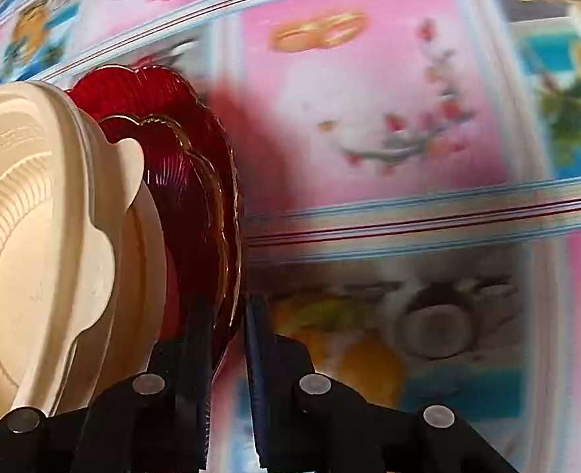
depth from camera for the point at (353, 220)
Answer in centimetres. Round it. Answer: 17 centimetres from the camera.
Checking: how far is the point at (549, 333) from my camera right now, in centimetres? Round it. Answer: It's about 14 centimetres away.
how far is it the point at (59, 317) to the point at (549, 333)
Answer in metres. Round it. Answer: 0.17 metres
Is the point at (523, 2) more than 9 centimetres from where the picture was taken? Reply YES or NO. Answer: YES
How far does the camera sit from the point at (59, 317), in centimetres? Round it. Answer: I'd say 9 centimetres.
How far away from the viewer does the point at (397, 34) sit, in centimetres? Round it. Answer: Looks like 18 centimetres.
